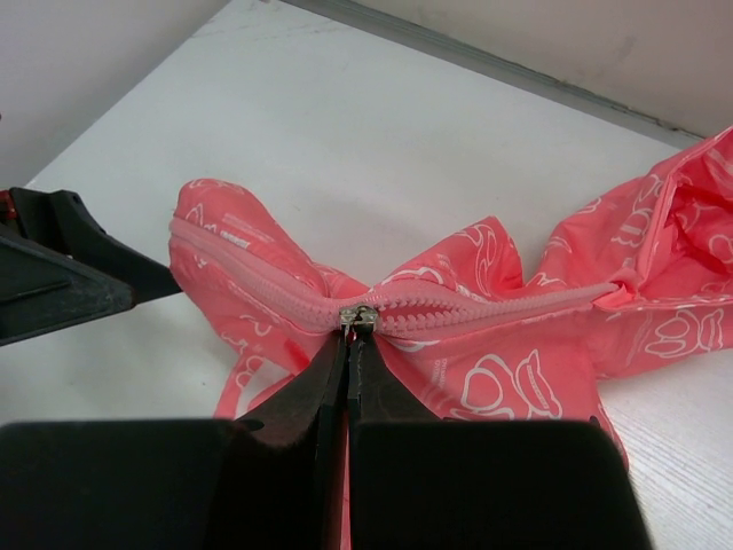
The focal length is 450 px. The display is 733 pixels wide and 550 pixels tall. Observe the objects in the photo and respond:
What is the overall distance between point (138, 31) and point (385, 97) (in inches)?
16.45

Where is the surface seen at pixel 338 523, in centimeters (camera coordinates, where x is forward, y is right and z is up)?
(6.3, -0.4, -3.5)

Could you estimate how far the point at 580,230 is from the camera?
0.383 metres

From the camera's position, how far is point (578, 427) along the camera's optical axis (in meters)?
0.033

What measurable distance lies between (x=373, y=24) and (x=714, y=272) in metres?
0.531

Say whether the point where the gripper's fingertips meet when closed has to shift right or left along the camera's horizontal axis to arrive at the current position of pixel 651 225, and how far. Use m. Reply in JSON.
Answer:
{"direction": "right", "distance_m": 0.210}

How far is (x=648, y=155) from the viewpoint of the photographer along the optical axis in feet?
1.507

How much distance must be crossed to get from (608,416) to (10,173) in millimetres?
843

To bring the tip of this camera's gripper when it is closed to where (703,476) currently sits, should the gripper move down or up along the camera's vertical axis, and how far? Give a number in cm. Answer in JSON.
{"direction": "down", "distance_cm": 12.8}

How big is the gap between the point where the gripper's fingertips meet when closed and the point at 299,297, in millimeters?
22

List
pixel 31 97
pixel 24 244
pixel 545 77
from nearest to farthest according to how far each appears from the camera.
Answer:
pixel 24 244 → pixel 545 77 → pixel 31 97

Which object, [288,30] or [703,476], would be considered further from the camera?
[288,30]

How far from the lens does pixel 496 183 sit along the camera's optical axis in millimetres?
483

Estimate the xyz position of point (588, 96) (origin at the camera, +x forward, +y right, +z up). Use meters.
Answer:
(0.510, 0.250, 0.206)

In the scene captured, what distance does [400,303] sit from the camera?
0.498 ft

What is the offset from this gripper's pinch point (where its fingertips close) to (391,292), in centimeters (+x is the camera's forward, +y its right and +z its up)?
(0.2, 1.3, 1.4)

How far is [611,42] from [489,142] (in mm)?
151

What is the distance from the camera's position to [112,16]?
25.64 inches

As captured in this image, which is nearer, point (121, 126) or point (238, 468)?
point (238, 468)

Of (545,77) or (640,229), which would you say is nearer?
(640,229)

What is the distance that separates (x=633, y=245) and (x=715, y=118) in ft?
0.724

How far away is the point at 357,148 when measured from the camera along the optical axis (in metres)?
0.545

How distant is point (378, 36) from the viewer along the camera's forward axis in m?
0.629

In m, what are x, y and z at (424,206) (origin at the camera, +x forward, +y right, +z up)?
(0.489, 0.060, 0.077)

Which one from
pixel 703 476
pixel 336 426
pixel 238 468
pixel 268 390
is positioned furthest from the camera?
pixel 268 390

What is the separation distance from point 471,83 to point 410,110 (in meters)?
0.082

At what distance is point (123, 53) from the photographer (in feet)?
2.258
